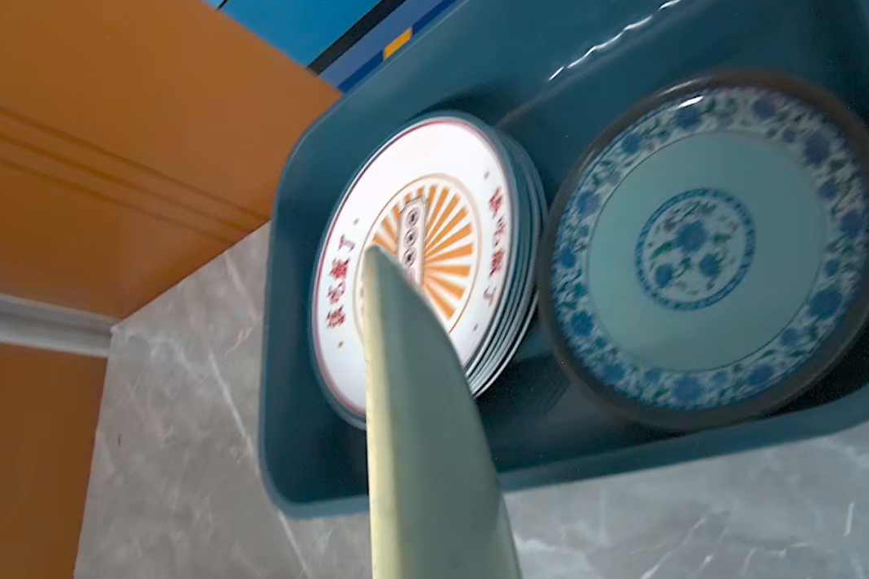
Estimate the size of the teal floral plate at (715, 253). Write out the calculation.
True span: about 14.7 cm
Edges: (604, 135), (833, 364)
Span in pixels = sqrt((833 - 604)^2 + (364 - 135)^2) = 324 px
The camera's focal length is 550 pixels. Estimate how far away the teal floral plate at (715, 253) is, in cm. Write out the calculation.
Depth = focal length * true span / span in pixels = 550 * 14.7 / 324 = 25.0 cm
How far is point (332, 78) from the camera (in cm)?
41.4
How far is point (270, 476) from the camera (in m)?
0.324
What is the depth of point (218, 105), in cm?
42.9
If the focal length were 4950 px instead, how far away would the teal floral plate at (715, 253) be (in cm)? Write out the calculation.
Depth = focal length * true span / span in pixels = 4950 * 14.7 / 324 = 224.6 cm
